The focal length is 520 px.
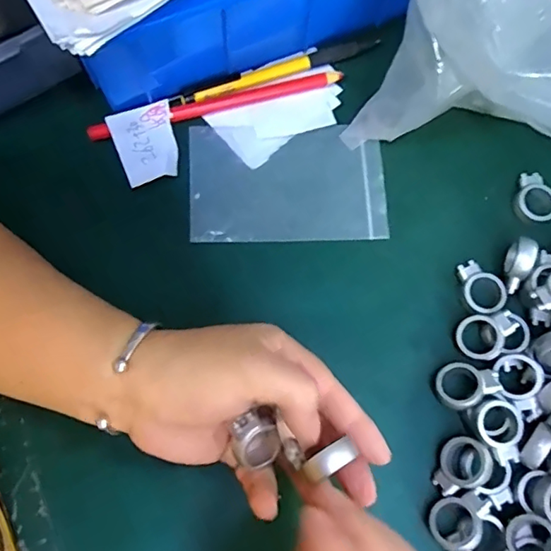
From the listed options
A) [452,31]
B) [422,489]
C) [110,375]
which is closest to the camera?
[452,31]

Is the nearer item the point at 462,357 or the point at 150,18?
the point at 150,18

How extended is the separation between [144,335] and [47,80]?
194mm

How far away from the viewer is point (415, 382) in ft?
1.002

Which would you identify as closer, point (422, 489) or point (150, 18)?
point (150, 18)

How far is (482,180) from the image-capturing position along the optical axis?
34.3 cm

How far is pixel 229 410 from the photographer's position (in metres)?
0.231

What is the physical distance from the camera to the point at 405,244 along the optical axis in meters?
0.330

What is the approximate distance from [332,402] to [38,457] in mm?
167

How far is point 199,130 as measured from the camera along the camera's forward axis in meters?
0.341

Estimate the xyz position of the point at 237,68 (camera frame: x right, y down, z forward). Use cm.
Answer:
(-2.5, -13.7, 34.5)

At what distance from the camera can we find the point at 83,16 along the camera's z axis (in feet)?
0.818

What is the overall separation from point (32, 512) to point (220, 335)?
0.487 ft

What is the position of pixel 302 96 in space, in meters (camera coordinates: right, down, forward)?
(0.018, -0.120, 0.349)

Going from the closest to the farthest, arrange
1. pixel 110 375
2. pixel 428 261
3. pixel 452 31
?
pixel 452 31
pixel 110 375
pixel 428 261

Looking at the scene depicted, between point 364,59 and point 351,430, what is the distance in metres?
0.248

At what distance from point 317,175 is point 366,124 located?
0.046 metres

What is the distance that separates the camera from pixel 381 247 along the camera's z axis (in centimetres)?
32.9

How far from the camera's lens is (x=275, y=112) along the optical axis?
345 millimetres

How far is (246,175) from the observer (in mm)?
336

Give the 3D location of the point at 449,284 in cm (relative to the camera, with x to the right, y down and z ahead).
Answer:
(10.8, 0.5, 32.3)

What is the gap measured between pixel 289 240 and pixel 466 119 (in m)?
0.149
